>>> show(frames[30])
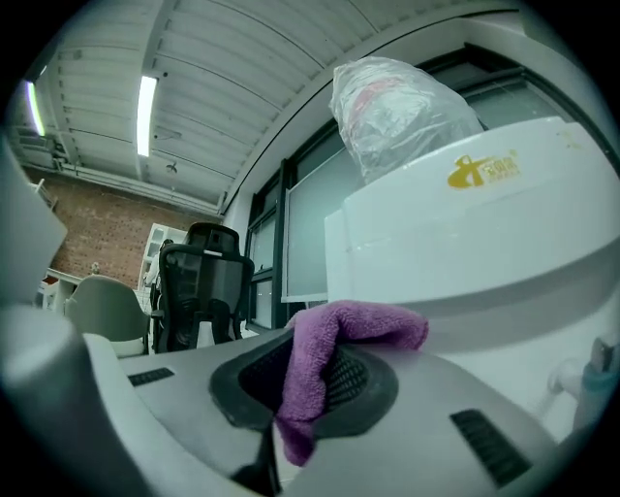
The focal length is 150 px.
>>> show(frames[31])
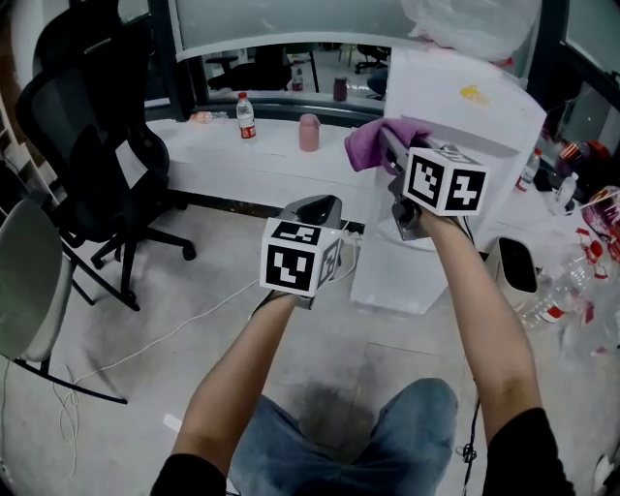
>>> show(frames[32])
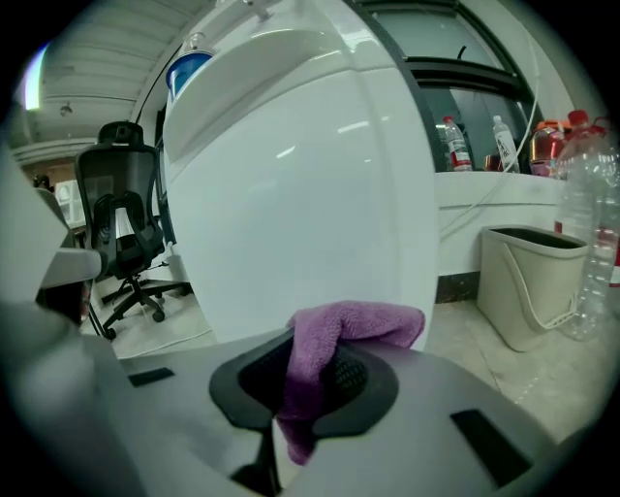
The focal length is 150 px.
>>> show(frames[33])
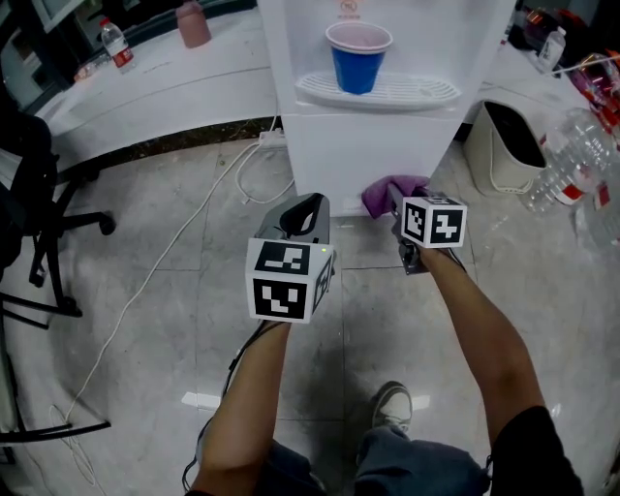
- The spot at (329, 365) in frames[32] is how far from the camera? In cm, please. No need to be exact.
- The depth is 8cm.
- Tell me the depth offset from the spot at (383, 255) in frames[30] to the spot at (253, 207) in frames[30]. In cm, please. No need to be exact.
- The gap is 223cm.
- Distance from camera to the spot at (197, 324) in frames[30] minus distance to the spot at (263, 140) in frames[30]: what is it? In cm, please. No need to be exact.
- Around -108cm, I think.
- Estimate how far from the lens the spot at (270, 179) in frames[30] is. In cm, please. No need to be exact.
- Its depth is about 212cm.
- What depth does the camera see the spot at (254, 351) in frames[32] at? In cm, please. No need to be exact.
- I'd say 7cm.
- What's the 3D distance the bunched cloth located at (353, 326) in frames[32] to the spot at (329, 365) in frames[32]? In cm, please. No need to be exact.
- The distance is about 3cm.
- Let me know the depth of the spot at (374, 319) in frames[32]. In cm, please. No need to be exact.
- Approximately 8cm.
